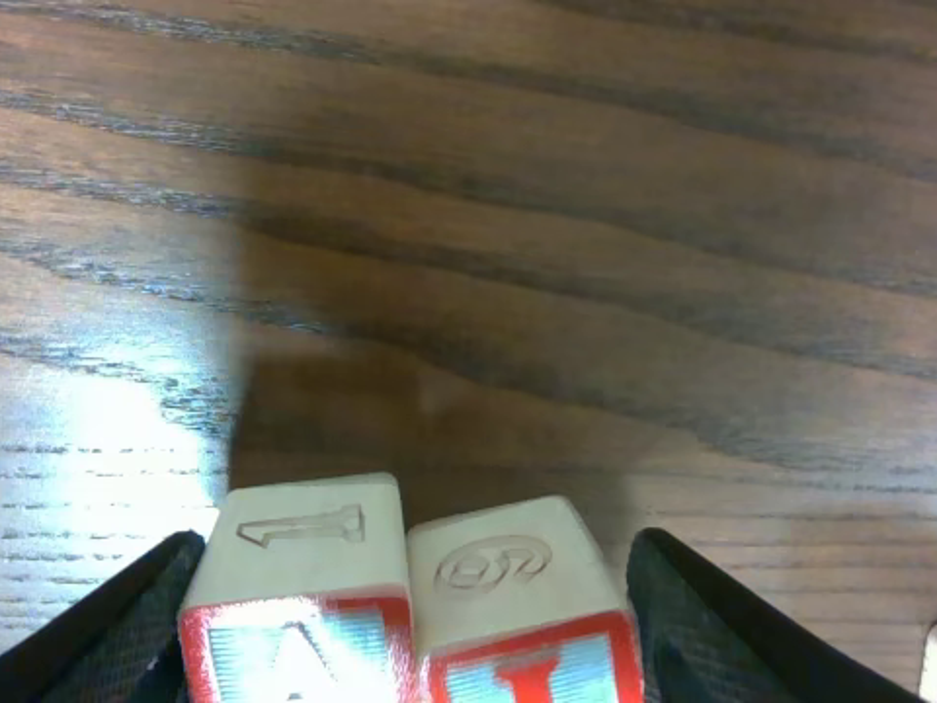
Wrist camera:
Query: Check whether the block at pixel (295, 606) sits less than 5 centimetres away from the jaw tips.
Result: yes
